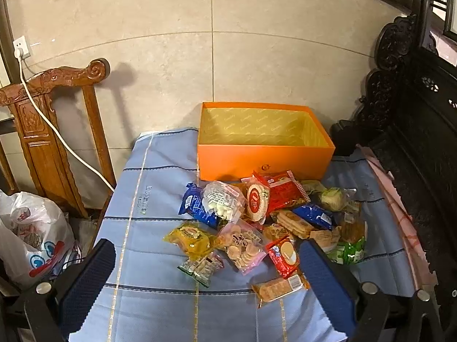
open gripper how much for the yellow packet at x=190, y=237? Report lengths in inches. 2 inches.
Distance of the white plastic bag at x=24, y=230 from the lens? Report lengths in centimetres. 57 centimetres.
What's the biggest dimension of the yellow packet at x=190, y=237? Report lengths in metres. 0.08 metres.
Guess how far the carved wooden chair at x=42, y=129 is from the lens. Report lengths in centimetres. 56 centimetres.
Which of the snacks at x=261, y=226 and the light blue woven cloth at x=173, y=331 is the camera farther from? The snacks.
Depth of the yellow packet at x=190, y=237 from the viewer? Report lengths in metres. 0.41 metres.
